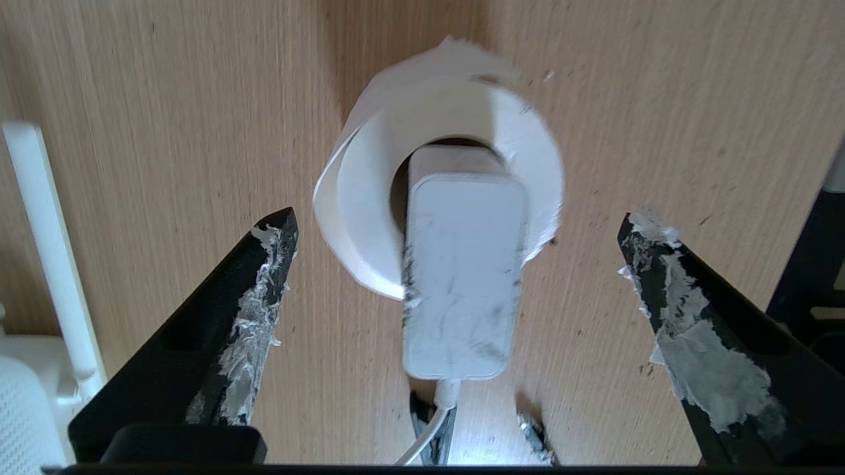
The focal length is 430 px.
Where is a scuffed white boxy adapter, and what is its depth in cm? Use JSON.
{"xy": [467, 198], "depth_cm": 11.4}
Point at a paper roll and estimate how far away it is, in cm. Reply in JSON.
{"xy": [430, 101], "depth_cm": 14.7}
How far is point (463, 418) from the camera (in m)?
0.317
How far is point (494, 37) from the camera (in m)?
0.227
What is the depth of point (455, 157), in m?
0.132
